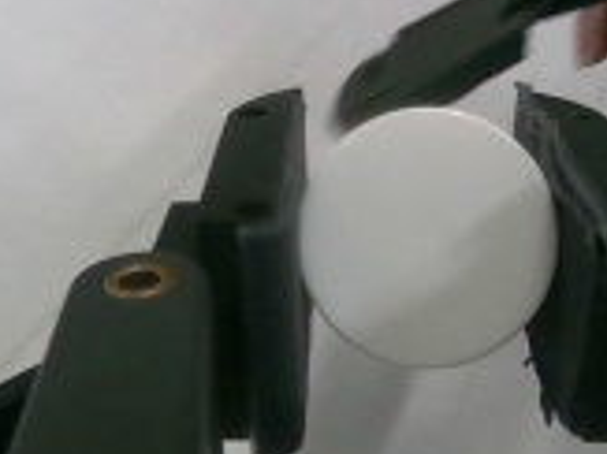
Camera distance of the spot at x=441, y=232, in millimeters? 97 millimeters
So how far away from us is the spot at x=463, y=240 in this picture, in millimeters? 97 millimeters
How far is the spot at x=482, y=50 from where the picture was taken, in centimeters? 15.0 centimeters
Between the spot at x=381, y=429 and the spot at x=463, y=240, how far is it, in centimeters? 10.5 centimeters
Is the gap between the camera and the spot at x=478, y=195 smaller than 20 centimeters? yes
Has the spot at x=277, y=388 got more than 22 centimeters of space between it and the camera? no
